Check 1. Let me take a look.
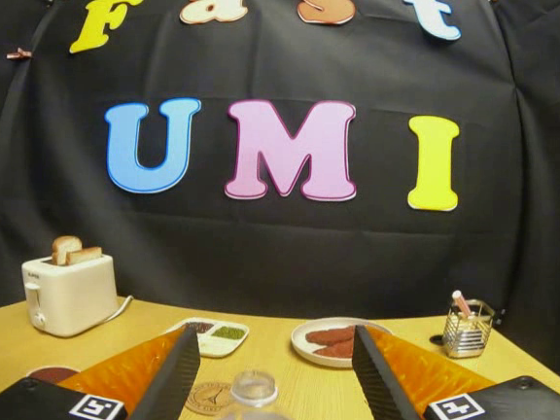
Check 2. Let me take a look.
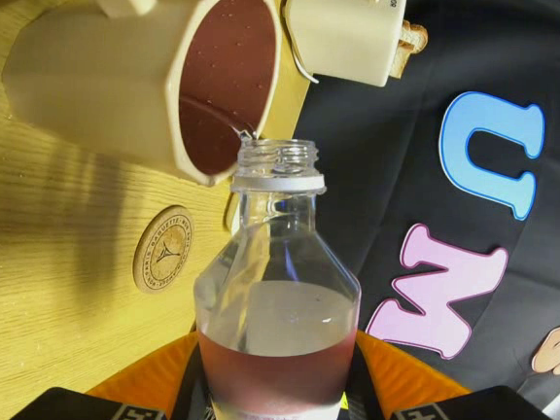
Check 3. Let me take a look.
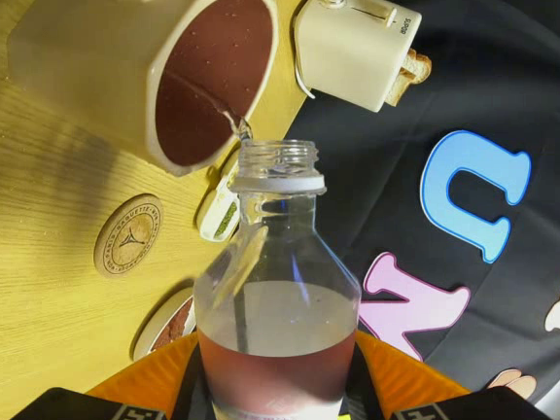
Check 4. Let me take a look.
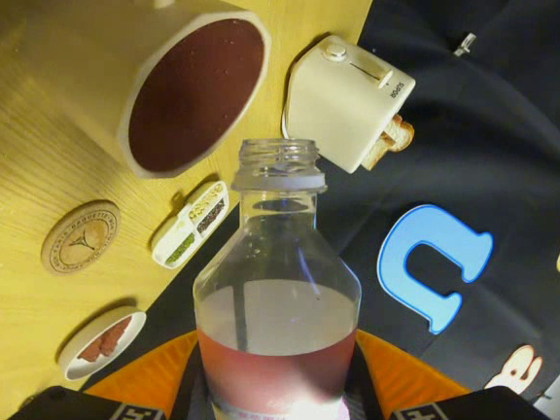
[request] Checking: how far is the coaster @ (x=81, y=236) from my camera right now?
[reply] Approximately 26.9 cm.
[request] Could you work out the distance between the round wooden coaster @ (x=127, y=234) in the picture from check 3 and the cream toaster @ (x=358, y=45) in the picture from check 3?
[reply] Straight line: 35.7 cm.
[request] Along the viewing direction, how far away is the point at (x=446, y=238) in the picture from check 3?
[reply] Close to 69.1 cm.
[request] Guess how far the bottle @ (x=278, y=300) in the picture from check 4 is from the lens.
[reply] The depth is 9.5 cm.
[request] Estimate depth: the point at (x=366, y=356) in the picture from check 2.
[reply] Close to 11.1 cm.
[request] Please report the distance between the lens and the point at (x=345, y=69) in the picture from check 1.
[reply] 83.4 cm, roughly.
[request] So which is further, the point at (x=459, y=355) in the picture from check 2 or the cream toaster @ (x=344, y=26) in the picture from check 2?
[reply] The point at (x=459, y=355) in the picture from check 2 is deeper.
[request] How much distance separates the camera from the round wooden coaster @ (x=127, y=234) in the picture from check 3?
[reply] Estimated at 28.3 cm.
